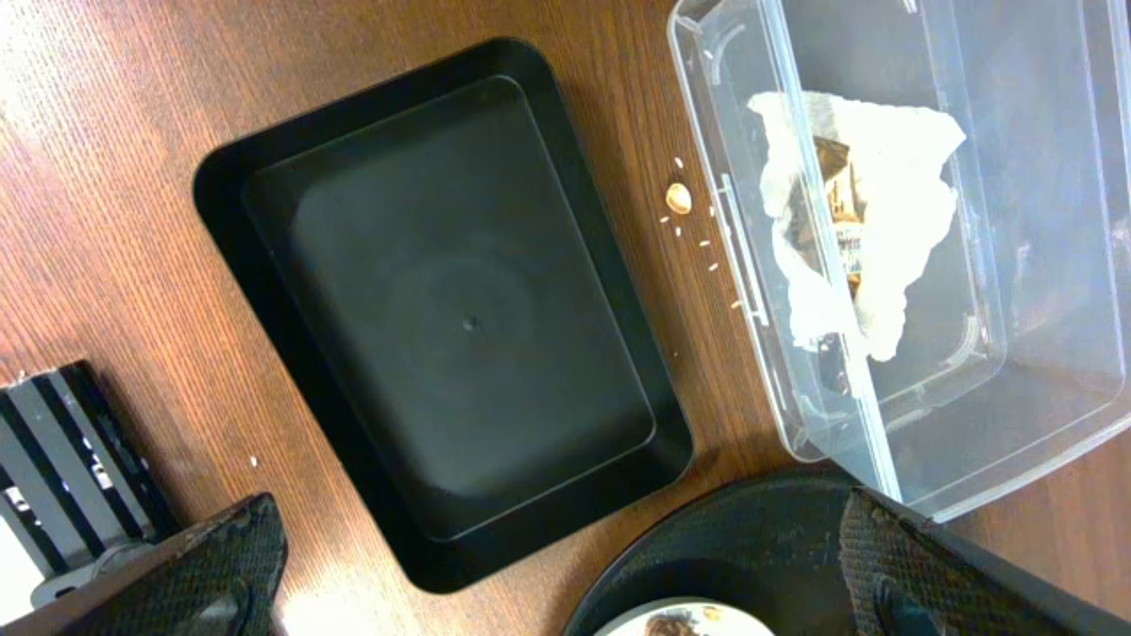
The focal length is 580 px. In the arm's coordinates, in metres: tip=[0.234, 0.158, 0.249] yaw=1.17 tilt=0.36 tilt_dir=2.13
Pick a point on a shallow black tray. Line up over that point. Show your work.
Shallow black tray: pixel (402, 212)
Where the gripper would land: (473, 307)
Offset right in the picture ≈ -0.040 m
Offset up in the picture ≈ 0.055 m
Picture right, in the arm's axes = (cos(yaw), sin(yaw)) = (cos(1.17), sin(1.17)) = (0.390, 0.921)
Picture up, in the arm's axes = (-sin(yaw), cos(yaw)) = (-0.921, 0.390)
Move = offset right * picture right + offset up * picture up = -0.040 * (0.390, 0.921) + 0.055 * (-0.921, 0.390) = (-0.066, -0.015) m
New position = tip + move = (0.234, 0.158) + (-0.066, -0.015) = (0.168, 0.143) m
Distance to move = sqrt((-0.066)^2 + (-0.015)^2) = 0.068 m
Lined up before the move (within 0.02 m)? 0.068 >= 0.02, so no
